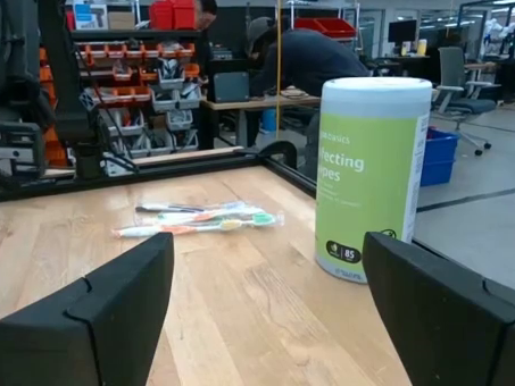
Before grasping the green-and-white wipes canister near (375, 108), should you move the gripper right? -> Yes.
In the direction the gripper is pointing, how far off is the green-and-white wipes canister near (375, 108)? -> 244 millimeters.
